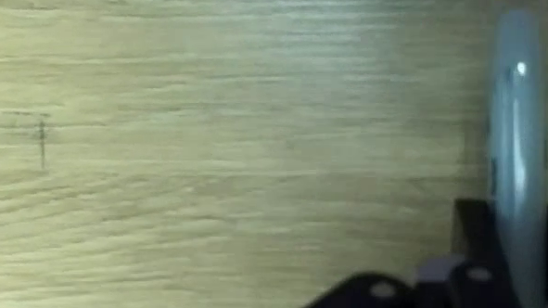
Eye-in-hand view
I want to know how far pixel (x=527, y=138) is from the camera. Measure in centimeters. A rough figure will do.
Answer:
The depth is 15 cm.
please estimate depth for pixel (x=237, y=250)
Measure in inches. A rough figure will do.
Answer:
10 in.
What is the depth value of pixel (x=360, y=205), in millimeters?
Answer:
The depth is 250 mm.
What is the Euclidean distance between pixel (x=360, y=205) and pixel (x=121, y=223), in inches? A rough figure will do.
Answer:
4 in or so.
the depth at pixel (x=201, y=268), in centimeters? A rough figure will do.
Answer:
Somewhere near 27 cm.
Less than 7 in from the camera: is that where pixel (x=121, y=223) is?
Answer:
No.
